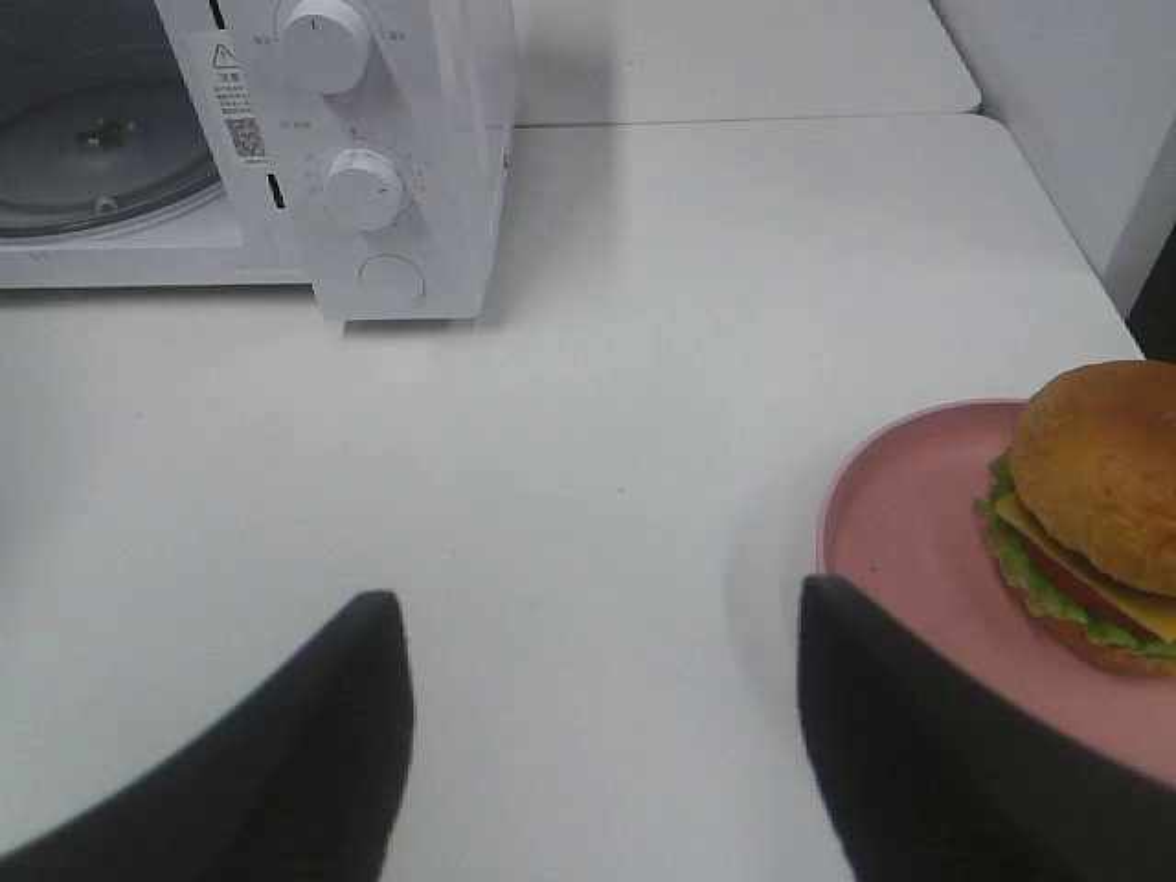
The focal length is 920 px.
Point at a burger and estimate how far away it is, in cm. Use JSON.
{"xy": [1075, 509], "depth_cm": 34.3}
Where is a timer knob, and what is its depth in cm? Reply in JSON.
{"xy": [324, 32], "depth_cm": 39.0}
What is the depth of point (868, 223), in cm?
59.8
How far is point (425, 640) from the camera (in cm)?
40.2
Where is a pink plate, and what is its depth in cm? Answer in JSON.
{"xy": [901, 533], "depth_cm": 42.4}
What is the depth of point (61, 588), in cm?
42.9
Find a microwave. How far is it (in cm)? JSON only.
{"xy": [307, 160], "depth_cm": 45.1}
